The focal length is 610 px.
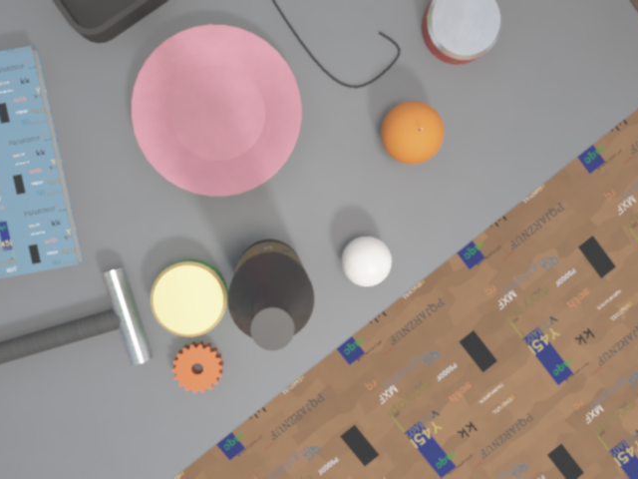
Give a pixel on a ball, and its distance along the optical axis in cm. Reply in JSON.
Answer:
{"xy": [366, 260], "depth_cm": 66.9}

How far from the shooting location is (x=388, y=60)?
70.9 cm

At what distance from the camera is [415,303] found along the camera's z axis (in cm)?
142.2

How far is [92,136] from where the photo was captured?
0.687 meters

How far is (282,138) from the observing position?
2.270 feet

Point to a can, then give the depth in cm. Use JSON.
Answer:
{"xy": [461, 29], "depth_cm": 67.9}

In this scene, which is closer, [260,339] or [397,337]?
[260,339]

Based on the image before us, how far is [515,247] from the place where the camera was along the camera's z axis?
4.697 feet

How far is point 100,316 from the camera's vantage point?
2.239 feet

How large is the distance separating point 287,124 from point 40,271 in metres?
0.330

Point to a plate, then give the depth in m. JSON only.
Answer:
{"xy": [216, 110], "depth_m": 0.693}

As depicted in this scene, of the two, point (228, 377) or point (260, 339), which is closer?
point (260, 339)

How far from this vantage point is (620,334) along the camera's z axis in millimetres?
1471

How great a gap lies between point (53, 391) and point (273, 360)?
0.259 m

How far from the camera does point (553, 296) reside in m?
1.449

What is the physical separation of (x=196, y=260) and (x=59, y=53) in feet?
0.913

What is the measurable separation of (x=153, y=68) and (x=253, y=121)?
0.124 metres

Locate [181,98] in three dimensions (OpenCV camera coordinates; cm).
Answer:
(-15.5, -16.0, 68.9)

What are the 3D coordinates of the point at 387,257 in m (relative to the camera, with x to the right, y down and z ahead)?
(0.076, 0.020, 0.680)

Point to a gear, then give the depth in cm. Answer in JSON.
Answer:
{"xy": [195, 375], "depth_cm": 70.1}
